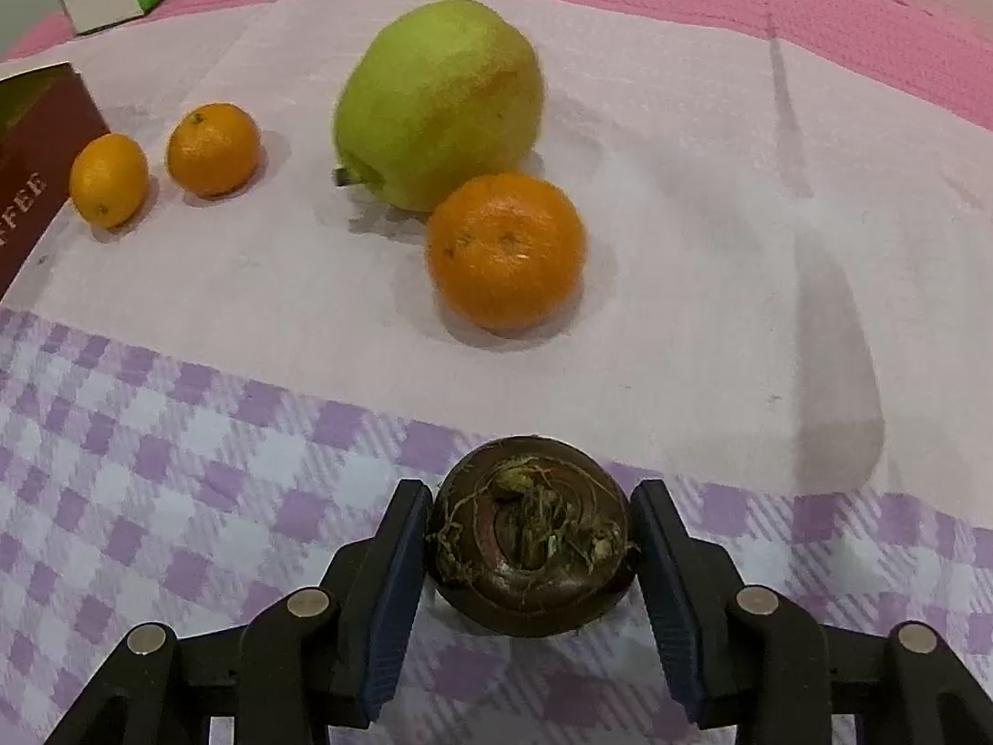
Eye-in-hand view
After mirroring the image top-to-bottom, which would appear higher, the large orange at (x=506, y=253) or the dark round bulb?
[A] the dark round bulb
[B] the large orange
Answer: A
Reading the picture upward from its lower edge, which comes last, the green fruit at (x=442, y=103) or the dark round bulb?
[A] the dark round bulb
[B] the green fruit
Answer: B
